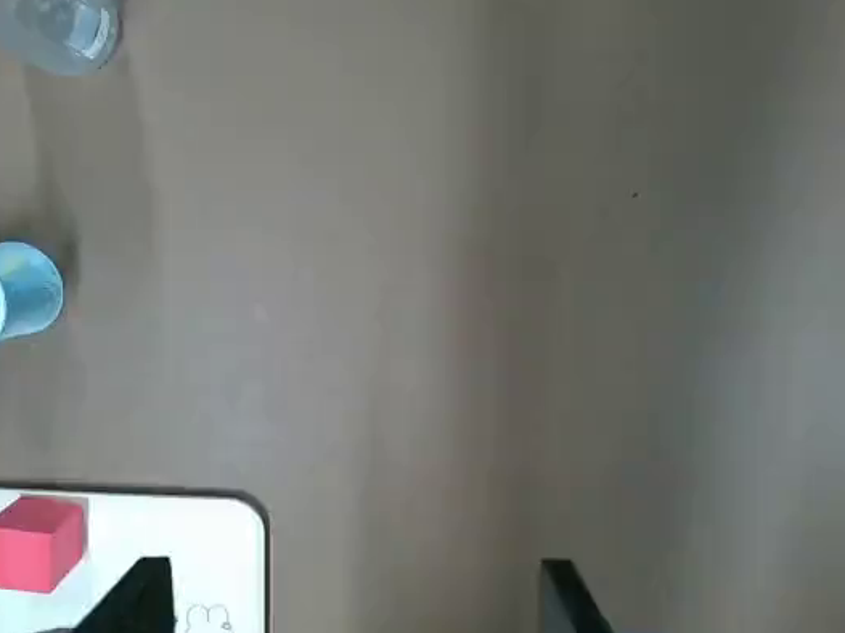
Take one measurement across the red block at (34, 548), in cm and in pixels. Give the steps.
Real span ≈ 8.7 cm
Edge pixels: (34, 497), (34, 592)
Apparent span = 592 − 497 = 95 px
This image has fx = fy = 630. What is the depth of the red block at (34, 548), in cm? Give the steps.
Depth = focal length × real span ÷ apparent span = 630 × 8.7 ÷ 95 = 57.7 cm
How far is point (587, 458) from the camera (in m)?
0.599
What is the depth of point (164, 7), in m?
0.511
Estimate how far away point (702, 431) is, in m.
0.595
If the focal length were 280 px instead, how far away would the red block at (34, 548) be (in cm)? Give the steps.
Depth = focal length × real span ÷ apparent span = 280 × 8.7 ÷ 95 = 25.6 cm
